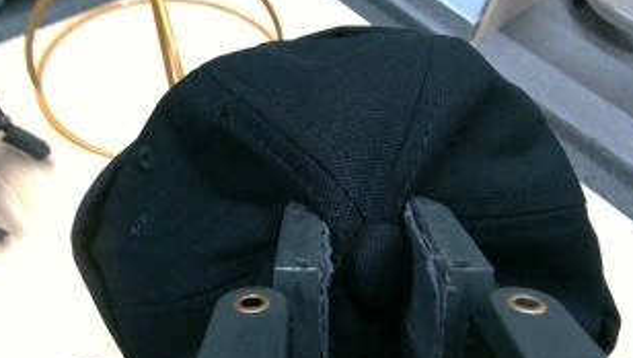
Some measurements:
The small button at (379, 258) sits 95 millimeters from the camera.
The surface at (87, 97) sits 513 millimeters from the camera.
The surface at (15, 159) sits 456 millimeters from the camera.
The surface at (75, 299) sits 380 millimeters from the camera.
